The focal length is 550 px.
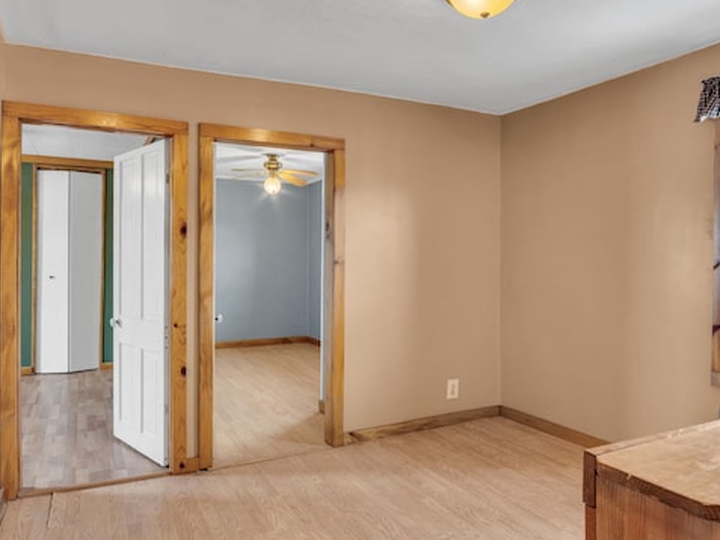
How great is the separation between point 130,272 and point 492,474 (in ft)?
8.61

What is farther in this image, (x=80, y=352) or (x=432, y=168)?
(x=80, y=352)

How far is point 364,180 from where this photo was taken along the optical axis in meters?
3.85

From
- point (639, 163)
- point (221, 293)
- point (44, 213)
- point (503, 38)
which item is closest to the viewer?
point (503, 38)

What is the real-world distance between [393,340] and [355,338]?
0.31m

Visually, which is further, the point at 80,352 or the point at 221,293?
the point at 221,293

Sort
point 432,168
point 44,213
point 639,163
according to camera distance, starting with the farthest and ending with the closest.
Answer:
1. point 44,213
2. point 432,168
3. point 639,163

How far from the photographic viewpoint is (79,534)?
2537 mm

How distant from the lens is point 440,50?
3023 mm

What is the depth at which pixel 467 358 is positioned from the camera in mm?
4300

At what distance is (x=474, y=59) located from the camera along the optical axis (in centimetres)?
317

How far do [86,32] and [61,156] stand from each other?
3579mm

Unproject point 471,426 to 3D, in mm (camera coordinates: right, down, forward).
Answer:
(841, 1178, 4176)

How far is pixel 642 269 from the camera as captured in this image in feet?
11.1

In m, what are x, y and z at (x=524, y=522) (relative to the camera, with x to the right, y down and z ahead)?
(0.80, 1.23, 2.71)

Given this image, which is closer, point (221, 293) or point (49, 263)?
point (49, 263)

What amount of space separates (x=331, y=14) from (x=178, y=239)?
1531 millimetres

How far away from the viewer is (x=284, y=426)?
4.25 m

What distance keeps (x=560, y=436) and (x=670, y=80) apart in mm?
2405

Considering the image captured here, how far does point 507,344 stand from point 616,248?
1.22 metres

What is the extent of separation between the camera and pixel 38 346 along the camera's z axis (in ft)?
19.3

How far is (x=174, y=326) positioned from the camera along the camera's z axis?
10.6 feet

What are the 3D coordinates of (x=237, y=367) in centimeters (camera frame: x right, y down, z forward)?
(-146, 116, 650)
